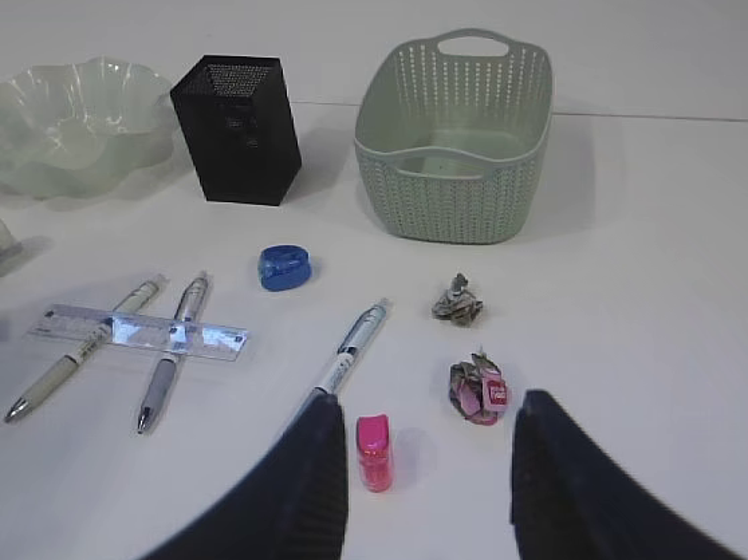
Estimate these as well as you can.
Question: If you measured the pink pencil sharpener near column 373, row 432 with a tape, what would you get along its longest side?
Answer: 4.3 centimetres.

Question: Can I get the width of the pink pencil sharpener near column 373, row 432?
Answer: 1.9 centimetres.

Question: If I'm looking through this camera, how far away is the pink pencil sharpener near column 373, row 432?
Answer: 37.6 centimetres.

Question: What is the true 3D distance from the pen near column 70, row 362 to the basket near column 451, row 134?
Answer: 40.3 centimetres.

Question: Given the basket near column 451, row 134 and the ruler near column 63, row 322, return the one closer to the camera.
Answer: The ruler.

